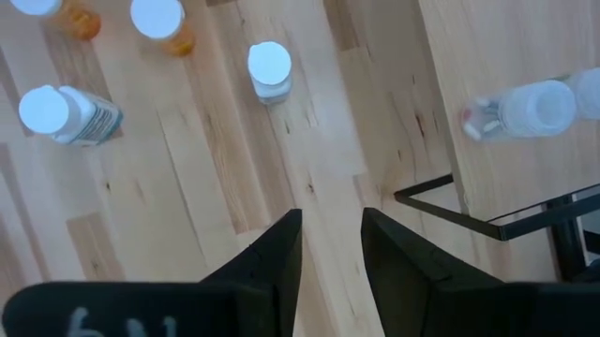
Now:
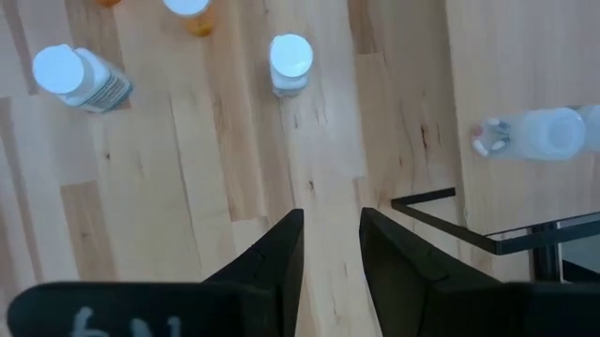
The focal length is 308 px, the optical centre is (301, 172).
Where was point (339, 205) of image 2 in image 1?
[342, 205]
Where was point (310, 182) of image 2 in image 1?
[310, 185]
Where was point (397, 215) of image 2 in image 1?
[401, 209]
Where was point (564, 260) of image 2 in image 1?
[585, 232]
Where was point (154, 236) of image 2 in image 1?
[162, 258]
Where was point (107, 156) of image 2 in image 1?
[107, 186]
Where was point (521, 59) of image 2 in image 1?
[503, 34]
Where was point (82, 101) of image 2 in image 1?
[72, 137]
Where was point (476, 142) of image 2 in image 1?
[467, 126]
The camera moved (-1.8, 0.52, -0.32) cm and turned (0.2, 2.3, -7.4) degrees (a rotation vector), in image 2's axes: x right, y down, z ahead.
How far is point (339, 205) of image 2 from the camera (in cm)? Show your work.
In image 1: (342, 205)
Lens distortion: small
With the camera's turn undone = (342, 205) rotated by (-0.2, -2.3, 7.4) degrees = (325, 210)
Shift in x = 325 - 339 = -14 px
Pixels from centre = 325 - 301 = 24 px
Depth = (focal length * move right - pixels from centre * move ahead) / shift = (308 * (-1.8) - 24 * (-0.32)) / (-14) = (-554.4 - (-7.68)) / (-14) = -546.72 / (-14) = 39.1 cm
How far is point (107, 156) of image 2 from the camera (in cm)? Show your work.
In image 1: (107, 186)
Lens distortion: small
With the camera's turn undone = (107, 186) rotated by (-0.2, -2.3, 7.4) degrees = (89, 161)
Shift in x = 89 - 107 = -18 px
Pixels from centre = 89 - 301 = -212 px
Depth = (focal length * move right - pixels from centre * move ahead) / shift = (308 * (-1.8) - (-212) * (-0.32)) / (-18) = (-554.4 - 67.84) / (-18) = -622.24 / (-18) = 34.6 cm
